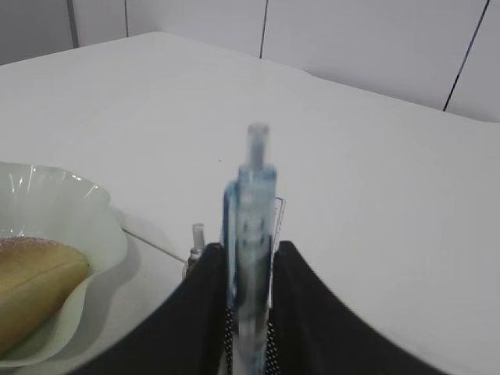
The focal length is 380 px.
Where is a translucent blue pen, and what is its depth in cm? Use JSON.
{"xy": [248, 197], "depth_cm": 10.2}
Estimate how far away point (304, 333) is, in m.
0.07
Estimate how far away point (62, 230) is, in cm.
32.6
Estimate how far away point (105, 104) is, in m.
0.60
